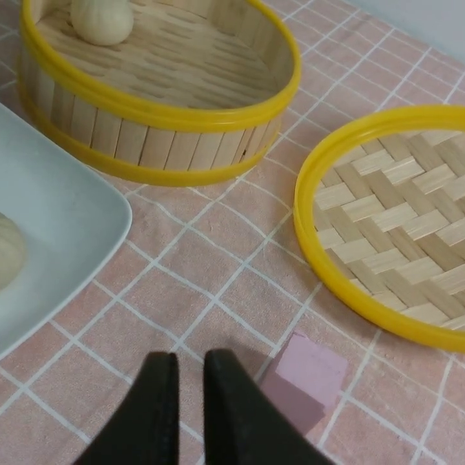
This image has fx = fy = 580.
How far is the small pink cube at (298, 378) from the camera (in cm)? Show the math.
Real size ≈ 3.8 cm
Edge pixels: (273, 360), (334, 404)
Size in pixels = sqrt((334 - 273)^2 + (404 - 360)^2) = 75 px
Distance = focal length * real size / size in pixels = 580 * 3.8 / 75 = 29.4 cm
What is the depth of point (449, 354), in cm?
38.9
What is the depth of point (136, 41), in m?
0.506
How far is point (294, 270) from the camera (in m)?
0.407
